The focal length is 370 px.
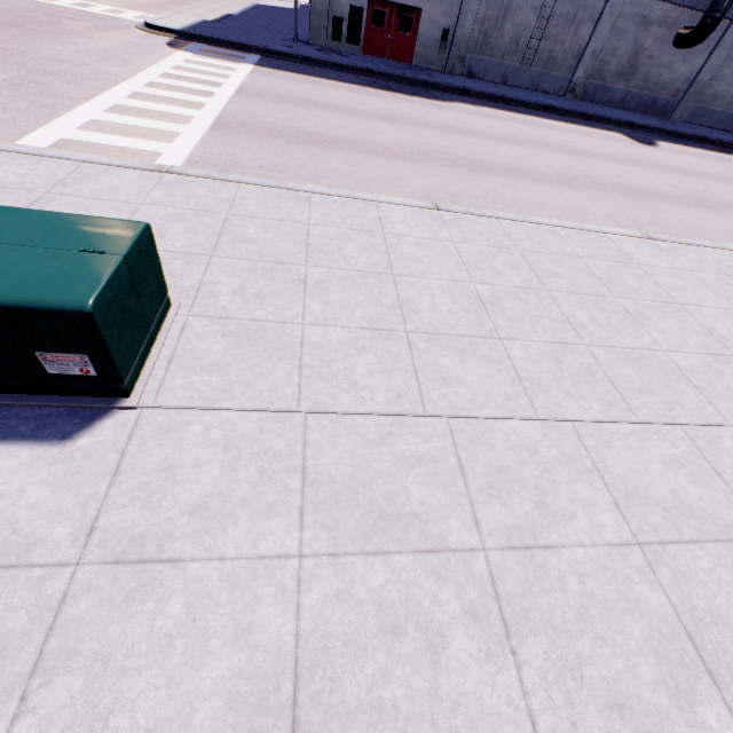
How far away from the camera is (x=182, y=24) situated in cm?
1758

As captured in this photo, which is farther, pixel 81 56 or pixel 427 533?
pixel 81 56

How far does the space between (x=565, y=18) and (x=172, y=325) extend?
28721 millimetres

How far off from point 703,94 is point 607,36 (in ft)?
28.4

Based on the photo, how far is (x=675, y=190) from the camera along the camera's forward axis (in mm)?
12609

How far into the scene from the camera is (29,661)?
2018mm

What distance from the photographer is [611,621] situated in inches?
104

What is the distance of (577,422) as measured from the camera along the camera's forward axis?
396 cm

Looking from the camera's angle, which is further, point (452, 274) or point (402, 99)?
point (402, 99)

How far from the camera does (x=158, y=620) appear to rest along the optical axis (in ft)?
7.32

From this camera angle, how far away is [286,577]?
2498 millimetres

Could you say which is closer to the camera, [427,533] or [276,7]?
[427,533]

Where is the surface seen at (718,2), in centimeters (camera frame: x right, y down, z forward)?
(1868, -1929, 1944)

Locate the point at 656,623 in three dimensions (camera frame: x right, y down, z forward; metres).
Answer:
(2.13, 1.89, 2.69)

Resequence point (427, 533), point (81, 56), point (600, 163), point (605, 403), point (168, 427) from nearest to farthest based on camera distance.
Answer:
1. point (427, 533)
2. point (168, 427)
3. point (605, 403)
4. point (81, 56)
5. point (600, 163)

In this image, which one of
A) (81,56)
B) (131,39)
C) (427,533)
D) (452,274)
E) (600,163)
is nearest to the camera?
(427,533)

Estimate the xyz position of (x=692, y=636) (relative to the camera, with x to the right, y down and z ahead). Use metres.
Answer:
(2.38, 1.97, 2.68)

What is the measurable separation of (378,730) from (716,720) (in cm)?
221

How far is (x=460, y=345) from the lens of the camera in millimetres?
4496

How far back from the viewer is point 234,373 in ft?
11.8

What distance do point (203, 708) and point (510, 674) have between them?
1844mm

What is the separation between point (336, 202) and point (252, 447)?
5191mm

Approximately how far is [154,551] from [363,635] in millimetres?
1498
